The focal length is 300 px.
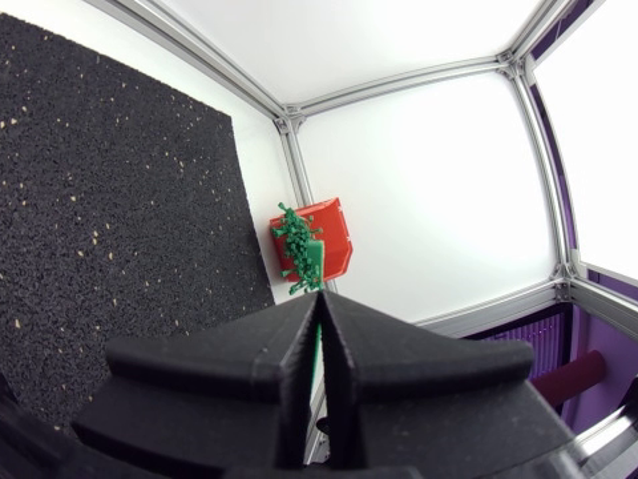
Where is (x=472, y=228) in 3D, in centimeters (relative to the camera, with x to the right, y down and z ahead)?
(44.5, -2.7, 79.5)

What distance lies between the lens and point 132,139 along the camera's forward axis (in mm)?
253

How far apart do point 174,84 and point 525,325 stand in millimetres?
3078

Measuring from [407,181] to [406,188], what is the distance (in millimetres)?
19

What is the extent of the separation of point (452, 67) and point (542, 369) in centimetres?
310.3

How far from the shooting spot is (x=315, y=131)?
2.812 ft

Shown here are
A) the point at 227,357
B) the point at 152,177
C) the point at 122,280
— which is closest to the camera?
the point at 227,357

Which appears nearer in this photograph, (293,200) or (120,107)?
(120,107)

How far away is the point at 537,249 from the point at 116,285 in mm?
1004

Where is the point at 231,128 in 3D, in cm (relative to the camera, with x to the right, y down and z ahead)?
(-15.6, -19.6, 49.5)

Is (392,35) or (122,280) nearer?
(122,280)

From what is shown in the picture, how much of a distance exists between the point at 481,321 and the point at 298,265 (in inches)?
24.96

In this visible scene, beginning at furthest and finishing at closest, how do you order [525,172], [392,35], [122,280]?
[525,172]
[392,35]
[122,280]

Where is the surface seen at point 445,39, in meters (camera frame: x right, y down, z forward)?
(0.318, -0.489, 0.577)

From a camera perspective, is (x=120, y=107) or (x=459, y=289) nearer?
(x=120, y=107)

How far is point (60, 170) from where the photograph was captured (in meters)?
0.165

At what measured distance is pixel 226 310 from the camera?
0.364 metres

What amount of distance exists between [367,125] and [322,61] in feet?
0.852

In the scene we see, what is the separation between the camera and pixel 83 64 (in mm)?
182

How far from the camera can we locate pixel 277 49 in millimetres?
519

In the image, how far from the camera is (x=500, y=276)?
2.597ft

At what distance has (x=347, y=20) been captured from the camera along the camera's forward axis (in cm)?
46.4

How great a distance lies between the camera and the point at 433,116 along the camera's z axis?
2.549ft
